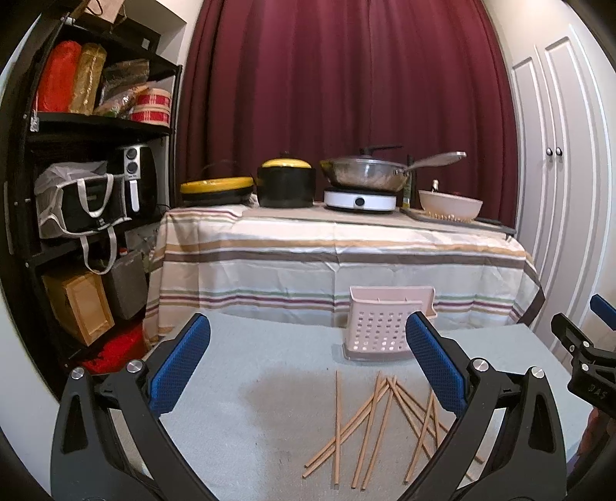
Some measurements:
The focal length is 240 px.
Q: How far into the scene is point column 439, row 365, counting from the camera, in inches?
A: Roughly 3.0 inches
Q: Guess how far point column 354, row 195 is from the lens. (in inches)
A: Roughly 27.5 inches
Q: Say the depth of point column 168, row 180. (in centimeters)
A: Roughly 94.5 centimeters
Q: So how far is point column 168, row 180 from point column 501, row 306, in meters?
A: Roughly 1.416 meters
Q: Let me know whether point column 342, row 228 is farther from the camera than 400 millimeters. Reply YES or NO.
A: YES
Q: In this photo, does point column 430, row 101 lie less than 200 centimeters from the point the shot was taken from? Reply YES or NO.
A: YES
